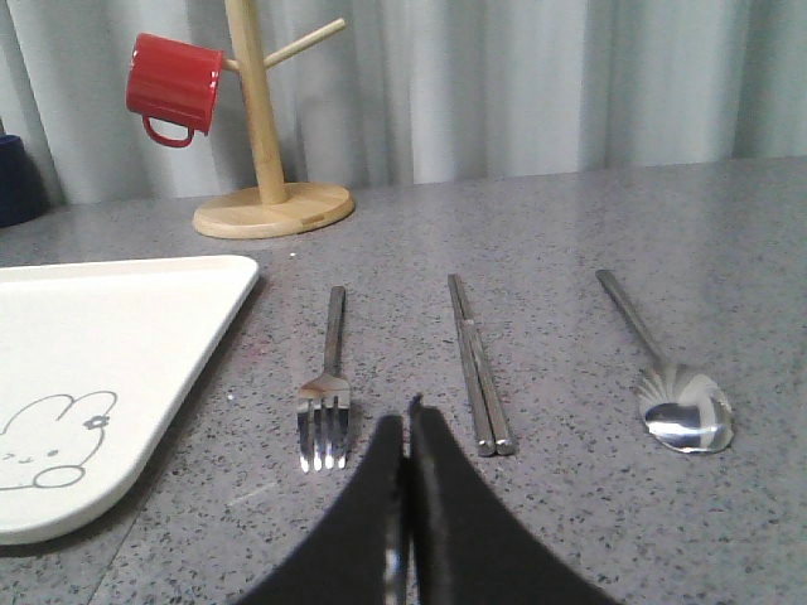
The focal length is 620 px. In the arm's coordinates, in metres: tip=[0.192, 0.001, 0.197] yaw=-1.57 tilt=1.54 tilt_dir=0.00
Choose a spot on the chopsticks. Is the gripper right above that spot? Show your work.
Chopsticks: at (479, 371)
Going straight down, the gripper lands: below the image
Gap right in the image: about 0.026 m
Gap up in the image: about 0.179 m
Image right, in the arm's axes = (cos(yaw), sin(yaw)) = (cos(-1.57), sin(-1.57)) = (0.001, -1.000)
Image up, in the arm's axes = (-sin(yaw), cos(yaw)) = (1.000, 0.001)
Move = gap right * image right + gap up * image up = 0.026 * (0.001, -1.000) + 0.179 * (1.000, 0.001) = (0.179, -0.026) m
New position = tip + move = (0.192, 0.001) + (0.179, -0.026) = (0.371, -0.025) m
Distance to move = sqrt(0.179^2 + (-0.026)^2) = 0.181 m
Lined up (within 0.02 m)? 0.181 >= 0.02, so no
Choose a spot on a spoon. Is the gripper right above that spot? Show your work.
Spoon: at (662, 366)
Going straight down, the gripper lands: below the image
Gap right in the image: about 0.115 m
Gap up in the image: about 0.175 m
Image right, in the arm's axes = (cos(yaw), sin(yaw)) = (cos(-1.57), sin(-1.57)) = (0.001, -1.000)
Image up, in the arm's axes = (-sin(yaw), cos(yaw)) = (1.000, 0.001)
Move = gap right * image right + gap up * image up = 0.115 * (0.001, -1.000) + 0.175 * (1.000, 0.001) = (0.175, -0.115) m
New position = tip + move = (0.192, 0.001) + (0.175, -0.115) = (0.367, -0.114) m
Distance to move = sqrt(0.175^2 + (-0.115)^2) = 0.209 m
Lined up (within 0.02 m)? 0.209 >= 0.02, so no
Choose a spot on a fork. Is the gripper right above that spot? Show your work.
Fork: at (329, 385)
Going straight down, the gripper lands: below the image
Gap right in the image: about -0.045 m
Gap up in the image: about 0.155 m
Image right, in the arm's axes = (cos(yaw), sin(yaw)) = (cos(-1.57), sin(-1.57)) = (0.001, -1.000)
Image up, in the arm's axes = (-sin(yaw), cos(yaw)) = (1.000, 0.001)
Move = gap right * image right + gap up * image up = -0.045 * (0.001, -1.000) + 0.155 * (1.000, 0.001) = (0.155, 0.045) m
New position = tip + move = (0.192, 0.001) + (0.155, 0.045) = (0.347, 0.046) m
Distance to move = sqrt(0.155^2 + 0.045^2) = 0.161 m
Lined up (within 0.02 m)? 0.161 >= 0.02, so no
